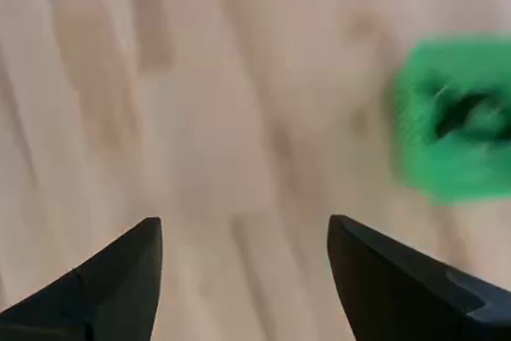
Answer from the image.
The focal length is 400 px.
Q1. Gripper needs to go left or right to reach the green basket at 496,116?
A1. right

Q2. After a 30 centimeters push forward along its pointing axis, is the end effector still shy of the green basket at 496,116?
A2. no

